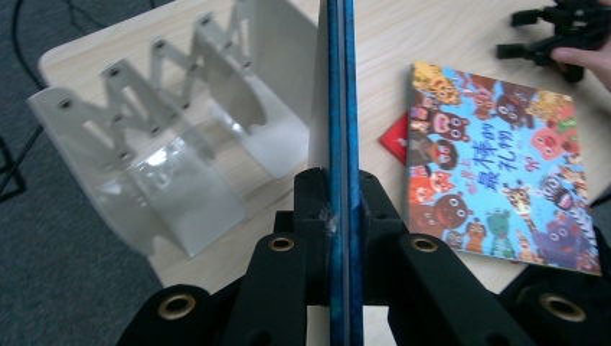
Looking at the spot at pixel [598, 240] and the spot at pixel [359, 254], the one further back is the spot at pixel [598, 240].
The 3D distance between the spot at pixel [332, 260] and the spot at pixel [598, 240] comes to 656 mm.
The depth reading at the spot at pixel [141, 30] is 443 mm.
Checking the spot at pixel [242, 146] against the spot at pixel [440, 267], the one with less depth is the spot at pixel [440, 267].
